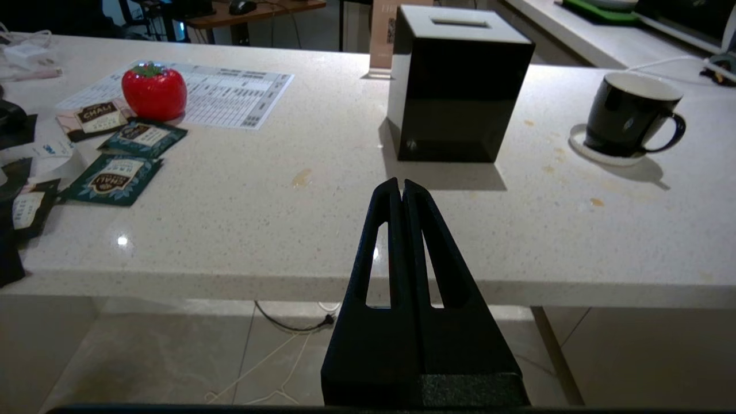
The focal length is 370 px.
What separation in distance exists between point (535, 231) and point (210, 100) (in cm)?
47.0

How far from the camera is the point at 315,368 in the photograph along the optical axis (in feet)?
3.417

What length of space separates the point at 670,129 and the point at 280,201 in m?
0.614

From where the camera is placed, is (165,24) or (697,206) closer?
(697,206)

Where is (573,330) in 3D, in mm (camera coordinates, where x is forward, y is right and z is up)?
(1139, 621, -356)

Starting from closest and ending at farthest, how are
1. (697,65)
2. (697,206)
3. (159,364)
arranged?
1. (697,206)
2. (697,65)
3. (159,364)

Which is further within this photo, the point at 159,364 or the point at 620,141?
the point at 159,364

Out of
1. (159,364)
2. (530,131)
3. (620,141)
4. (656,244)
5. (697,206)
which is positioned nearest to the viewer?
(656,244)

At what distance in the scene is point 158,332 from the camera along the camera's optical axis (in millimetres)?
1103

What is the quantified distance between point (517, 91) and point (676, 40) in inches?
36.08

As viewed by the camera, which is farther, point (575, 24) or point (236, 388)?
point (575, 24)

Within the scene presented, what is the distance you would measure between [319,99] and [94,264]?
0.394m

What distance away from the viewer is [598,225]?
0.407m

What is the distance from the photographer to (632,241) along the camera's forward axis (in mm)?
391

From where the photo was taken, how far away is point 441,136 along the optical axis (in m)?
0.449

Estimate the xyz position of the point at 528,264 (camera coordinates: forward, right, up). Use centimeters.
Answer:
(35.1, 14.8, -4.8)

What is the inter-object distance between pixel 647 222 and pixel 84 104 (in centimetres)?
69.7

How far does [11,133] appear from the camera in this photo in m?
0.404

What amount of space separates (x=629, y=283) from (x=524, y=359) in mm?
947

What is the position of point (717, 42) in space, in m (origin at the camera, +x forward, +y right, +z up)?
(0.880, 0.820, 0.406)

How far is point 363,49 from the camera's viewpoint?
79.95 inches

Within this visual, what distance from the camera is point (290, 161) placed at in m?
0.447

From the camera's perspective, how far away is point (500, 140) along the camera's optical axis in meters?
0.463
